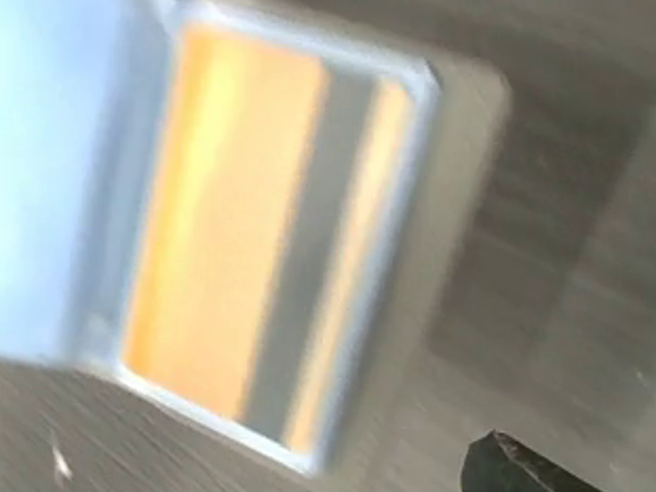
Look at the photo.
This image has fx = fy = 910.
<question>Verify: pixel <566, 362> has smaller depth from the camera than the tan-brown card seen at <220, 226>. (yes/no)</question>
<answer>no</answer>
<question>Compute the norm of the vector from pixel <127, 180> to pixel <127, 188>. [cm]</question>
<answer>0.2 cm</answer>
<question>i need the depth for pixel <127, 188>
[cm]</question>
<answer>21.7 cm</answer>
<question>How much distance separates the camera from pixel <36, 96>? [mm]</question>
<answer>208 mm</answer>
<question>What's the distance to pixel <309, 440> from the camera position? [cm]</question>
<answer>20.6 cm</answer>
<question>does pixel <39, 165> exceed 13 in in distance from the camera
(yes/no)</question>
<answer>no</answer>
